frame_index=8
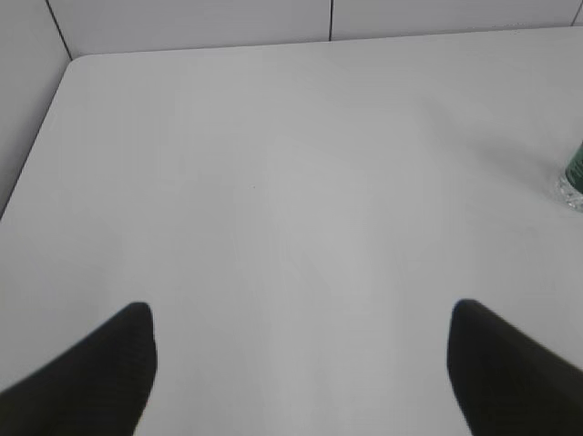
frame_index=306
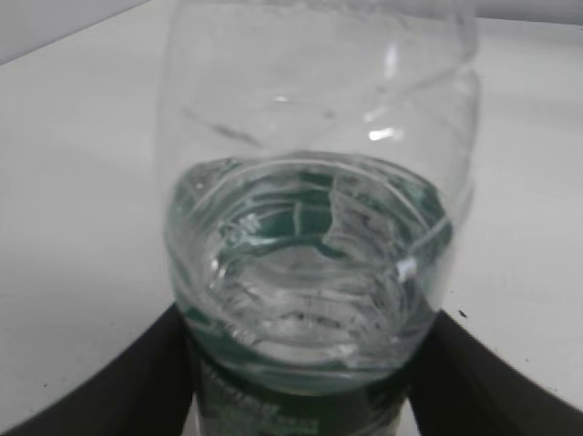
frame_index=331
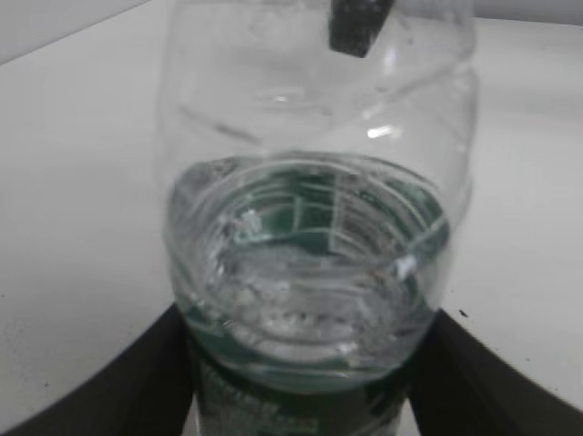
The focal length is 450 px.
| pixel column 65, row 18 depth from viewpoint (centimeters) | 45.9 |
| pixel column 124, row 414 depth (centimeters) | 7.2 |
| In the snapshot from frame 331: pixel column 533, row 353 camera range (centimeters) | 15.9 |
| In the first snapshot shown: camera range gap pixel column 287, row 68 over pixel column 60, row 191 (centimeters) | 14.6 |
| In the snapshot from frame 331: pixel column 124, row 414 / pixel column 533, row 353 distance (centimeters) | 14.3 |
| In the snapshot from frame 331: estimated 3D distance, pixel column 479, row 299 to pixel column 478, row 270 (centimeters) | 1.6 |
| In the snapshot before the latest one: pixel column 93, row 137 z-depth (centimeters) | 29.0 |
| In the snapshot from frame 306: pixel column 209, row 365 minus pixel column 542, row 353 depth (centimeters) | -7.2 |
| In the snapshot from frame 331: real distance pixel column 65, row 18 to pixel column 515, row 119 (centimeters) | 43.0 |
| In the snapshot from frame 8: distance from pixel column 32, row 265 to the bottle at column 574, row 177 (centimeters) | 53.7 |
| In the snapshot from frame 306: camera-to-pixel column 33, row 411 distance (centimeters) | 14.7 |
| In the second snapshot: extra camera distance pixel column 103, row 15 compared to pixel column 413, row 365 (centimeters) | 39.6 |
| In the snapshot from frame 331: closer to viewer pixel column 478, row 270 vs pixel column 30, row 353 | pixel column 30, row 353 |
